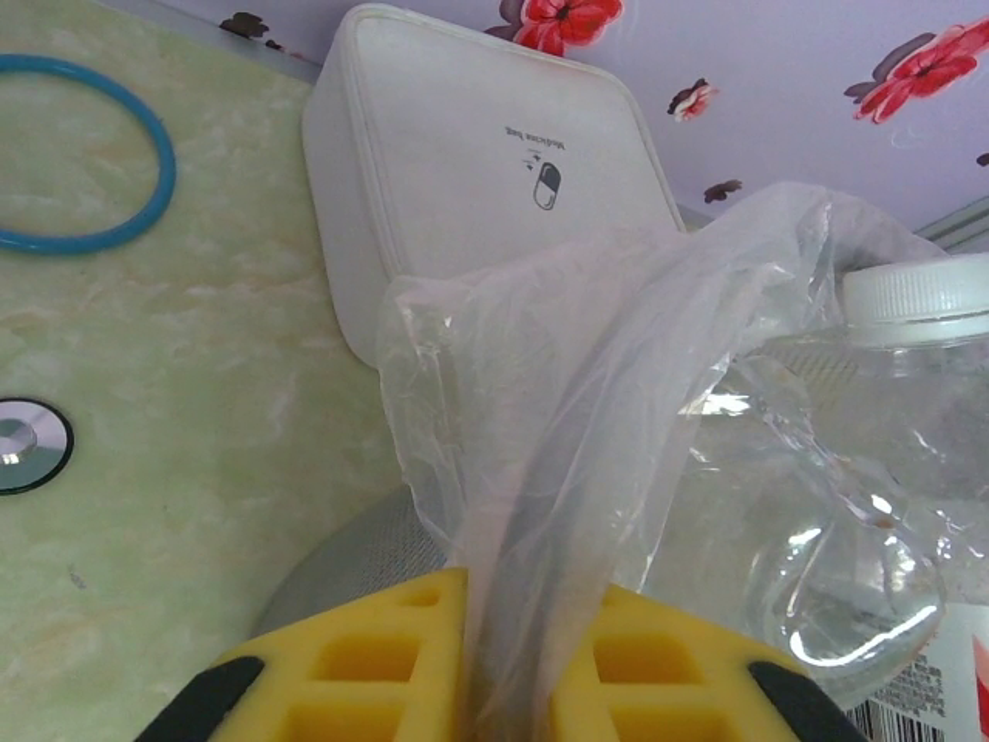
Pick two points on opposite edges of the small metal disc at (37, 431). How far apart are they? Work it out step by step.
True size ≈ 4.2 cm
Edge pixels: (37, 399), (37, 487)
Size in pixels = 487 - 399 = 88 px
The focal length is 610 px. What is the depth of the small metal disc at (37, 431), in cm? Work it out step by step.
Distance from the camera = focal length × true size / size in pixels = 610 × 4.2 / 88 = 29.1 cm
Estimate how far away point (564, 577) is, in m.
0.078
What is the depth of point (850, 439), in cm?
20.9
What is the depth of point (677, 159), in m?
0.610
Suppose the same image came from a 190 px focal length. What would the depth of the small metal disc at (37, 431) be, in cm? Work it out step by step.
Distance from the camera = focal length × true size / size in pixels = 190 × 4.2 / 88 = 9.1 cm
